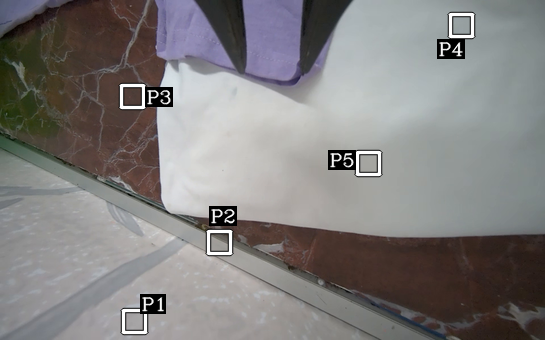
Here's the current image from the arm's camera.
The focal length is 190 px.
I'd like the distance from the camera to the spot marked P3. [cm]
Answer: Roughly 22.5 centimetres.
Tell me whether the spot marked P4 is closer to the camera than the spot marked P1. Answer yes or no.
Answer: yes
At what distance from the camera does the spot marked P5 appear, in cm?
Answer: 12.6 centimetres or so.
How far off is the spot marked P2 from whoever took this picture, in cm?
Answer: It's 22.0 centimetres away.
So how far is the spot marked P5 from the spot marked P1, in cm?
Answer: roughly 19.9 centimetres
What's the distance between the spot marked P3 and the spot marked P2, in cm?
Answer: The distance is about 19.0 centimetres.
